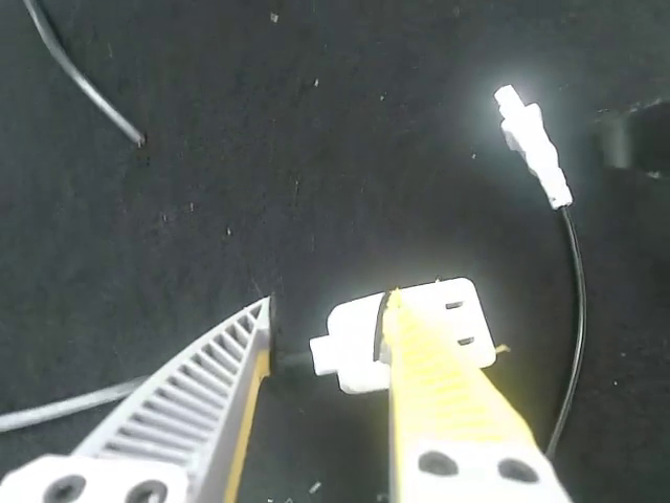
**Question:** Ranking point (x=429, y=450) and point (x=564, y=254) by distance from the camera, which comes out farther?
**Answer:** point (x=564, y=254)

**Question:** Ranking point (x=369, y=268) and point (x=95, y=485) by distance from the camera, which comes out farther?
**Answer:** point (x=369, y=268)

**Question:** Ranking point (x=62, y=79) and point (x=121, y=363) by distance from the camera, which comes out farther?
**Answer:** point (x=62, y=79)

